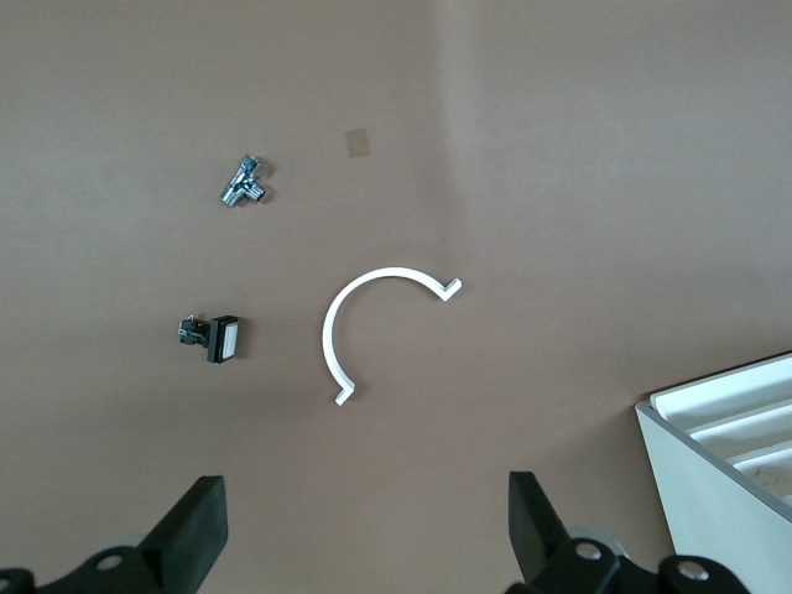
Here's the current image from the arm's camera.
Please say if the curved strip is on the left or right of the tool.
=> right
Along the gripper's forward direction, how far do the fingertips have left to the curved strip, in metres? Round it.
=> 0.39
Q: Based on the wrist camera image, which vertical direction must the end effector shift to point directly at the curved strip?
=> up
